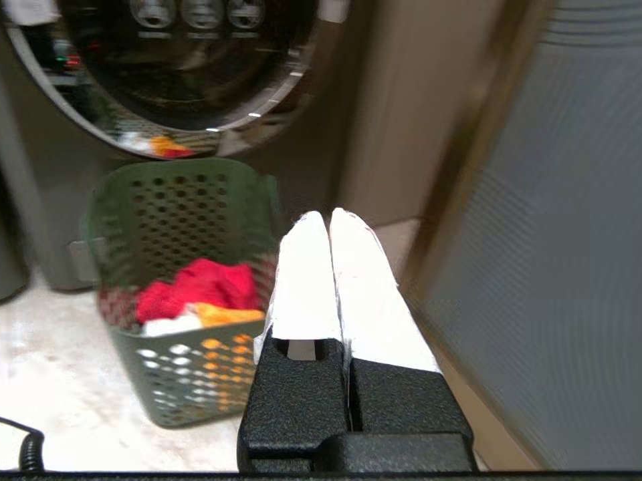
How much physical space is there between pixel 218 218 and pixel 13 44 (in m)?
0.432

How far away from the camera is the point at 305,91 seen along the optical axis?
0.814 m

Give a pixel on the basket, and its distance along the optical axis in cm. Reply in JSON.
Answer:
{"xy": [184, 286], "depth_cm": 81.1}

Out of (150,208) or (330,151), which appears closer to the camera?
(150,208)

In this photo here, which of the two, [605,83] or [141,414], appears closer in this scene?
[605,83]

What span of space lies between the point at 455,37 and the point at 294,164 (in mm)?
416

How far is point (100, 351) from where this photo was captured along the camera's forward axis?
2.620 feet

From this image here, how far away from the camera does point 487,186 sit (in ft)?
2.236

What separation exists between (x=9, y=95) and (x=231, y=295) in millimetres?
466

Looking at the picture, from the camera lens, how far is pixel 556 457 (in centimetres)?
65.2

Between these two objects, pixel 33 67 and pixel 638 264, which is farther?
pixel 33 67

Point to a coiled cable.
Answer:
(31,453)

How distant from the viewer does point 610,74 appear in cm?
50.3

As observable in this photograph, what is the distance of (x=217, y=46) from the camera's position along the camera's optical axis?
715 mm

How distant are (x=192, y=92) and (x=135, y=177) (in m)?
0.180

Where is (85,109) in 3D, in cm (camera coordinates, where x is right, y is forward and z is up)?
(-37.2, 65.4, 20.8)

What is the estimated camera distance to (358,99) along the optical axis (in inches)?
35.61

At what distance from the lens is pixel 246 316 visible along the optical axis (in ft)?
2.467

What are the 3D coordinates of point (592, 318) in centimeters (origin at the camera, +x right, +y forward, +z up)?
(34.2, 56.4, -9.8)
